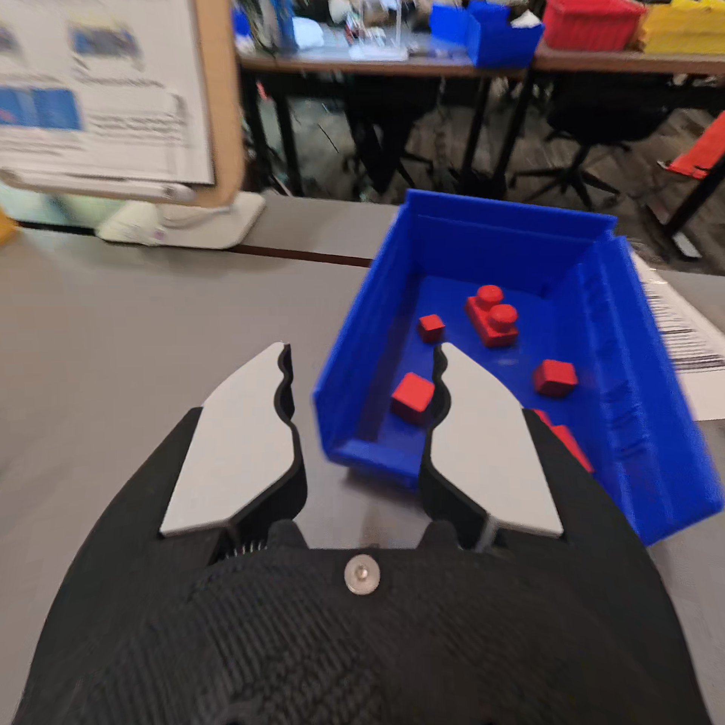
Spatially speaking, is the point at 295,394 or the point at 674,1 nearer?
the point at 295,394

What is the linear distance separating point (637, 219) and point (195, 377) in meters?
2.595

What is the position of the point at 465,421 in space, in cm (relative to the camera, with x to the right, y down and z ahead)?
(2.9, 1.7, 8.5)

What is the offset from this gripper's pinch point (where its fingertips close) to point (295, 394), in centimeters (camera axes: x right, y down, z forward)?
(-6.7, 3.9, 15.8)

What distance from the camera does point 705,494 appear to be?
0.151 m

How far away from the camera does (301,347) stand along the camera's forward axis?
0.339 metres

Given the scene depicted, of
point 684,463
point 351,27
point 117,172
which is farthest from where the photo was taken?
point 351,27

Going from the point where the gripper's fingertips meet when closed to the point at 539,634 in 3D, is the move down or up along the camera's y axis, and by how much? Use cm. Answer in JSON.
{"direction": "down", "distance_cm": 4.6}

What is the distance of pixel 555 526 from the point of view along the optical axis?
0.198ft

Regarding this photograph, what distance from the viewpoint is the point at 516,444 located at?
3.07 inches

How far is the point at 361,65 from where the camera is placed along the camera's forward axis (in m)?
1.158

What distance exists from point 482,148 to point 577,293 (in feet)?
9.618

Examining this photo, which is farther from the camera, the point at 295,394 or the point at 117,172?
the point at 117,172

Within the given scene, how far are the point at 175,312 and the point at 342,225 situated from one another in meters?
0.277

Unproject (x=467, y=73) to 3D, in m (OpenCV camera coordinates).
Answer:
(0.391, -1.073, 1.130)

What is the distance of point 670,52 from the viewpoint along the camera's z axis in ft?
3.538

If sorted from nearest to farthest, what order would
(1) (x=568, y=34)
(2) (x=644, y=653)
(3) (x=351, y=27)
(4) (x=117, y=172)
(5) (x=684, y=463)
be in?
(2) (x=644, y=653)
(5) (x=684, y=463)
(4) (x=117, y=172)
(1) (x=568, y=34)
(3) (x=351, y=27)

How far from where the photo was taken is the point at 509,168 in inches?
91.46

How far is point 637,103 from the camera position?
46.06 inches

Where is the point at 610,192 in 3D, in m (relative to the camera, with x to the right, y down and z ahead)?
(1.552, -1.061, 1.901)

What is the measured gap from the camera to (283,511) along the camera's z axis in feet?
0.237

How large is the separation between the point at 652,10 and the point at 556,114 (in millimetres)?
489

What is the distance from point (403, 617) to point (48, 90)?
548mm

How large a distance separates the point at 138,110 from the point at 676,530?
1.839 feet

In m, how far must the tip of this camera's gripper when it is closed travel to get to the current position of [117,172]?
0.404

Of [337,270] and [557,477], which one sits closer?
[557,477]

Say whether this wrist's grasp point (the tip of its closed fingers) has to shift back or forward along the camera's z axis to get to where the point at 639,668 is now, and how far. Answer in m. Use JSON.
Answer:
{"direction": "back", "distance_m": 0.102}
